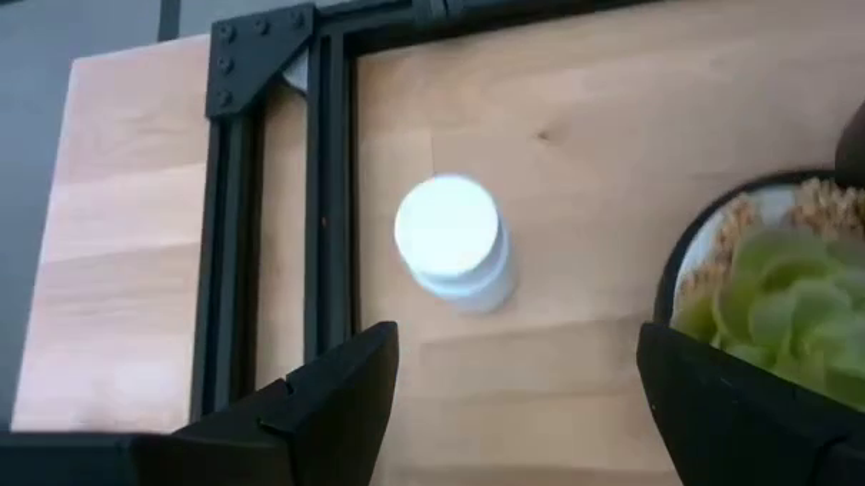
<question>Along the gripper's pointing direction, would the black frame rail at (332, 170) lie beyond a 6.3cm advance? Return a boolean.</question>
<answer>True</answer>
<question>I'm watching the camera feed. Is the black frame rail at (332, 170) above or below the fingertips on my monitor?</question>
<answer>In the picture, the black frame rail at (332, 170) is above the fingertips.</answer>
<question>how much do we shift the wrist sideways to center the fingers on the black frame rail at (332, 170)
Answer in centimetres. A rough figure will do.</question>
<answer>7cm left, roughly.</answer>
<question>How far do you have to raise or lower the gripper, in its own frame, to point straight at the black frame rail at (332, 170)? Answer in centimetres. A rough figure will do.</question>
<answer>Approximately 2cm up.</answer>
